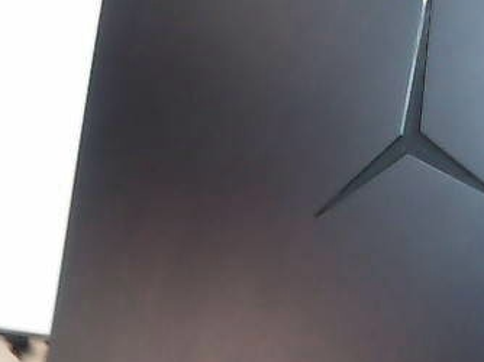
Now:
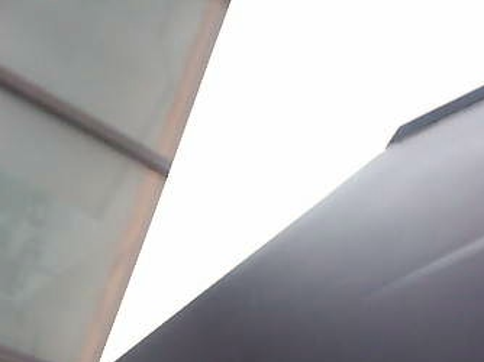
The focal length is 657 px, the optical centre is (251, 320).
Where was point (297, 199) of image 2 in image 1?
out of view
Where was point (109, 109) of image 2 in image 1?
out of view
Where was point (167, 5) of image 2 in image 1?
out of view
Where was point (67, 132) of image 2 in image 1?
out of view
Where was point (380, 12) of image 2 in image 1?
out of view
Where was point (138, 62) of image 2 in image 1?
out of view
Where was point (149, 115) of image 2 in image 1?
out of view
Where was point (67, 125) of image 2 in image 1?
out of view
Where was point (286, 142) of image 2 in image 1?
out of view
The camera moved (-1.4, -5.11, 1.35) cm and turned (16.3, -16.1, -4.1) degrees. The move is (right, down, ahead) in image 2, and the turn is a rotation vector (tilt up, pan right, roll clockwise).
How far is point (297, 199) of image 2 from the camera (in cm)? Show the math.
In image 1: out of view, so can't triangulate
Depth ≈ 50.6 cm
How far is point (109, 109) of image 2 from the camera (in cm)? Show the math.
In image 1: out of view, so can't triangulate
Depth ≈ 251.6 cm
